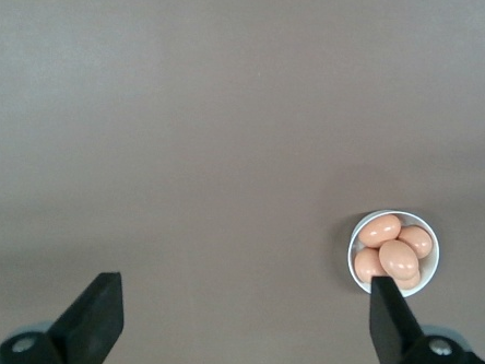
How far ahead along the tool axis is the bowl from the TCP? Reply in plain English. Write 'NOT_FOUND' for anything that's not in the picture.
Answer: 39.4 cm forward.
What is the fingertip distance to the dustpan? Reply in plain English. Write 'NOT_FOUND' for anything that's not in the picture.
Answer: NOT_FOUND
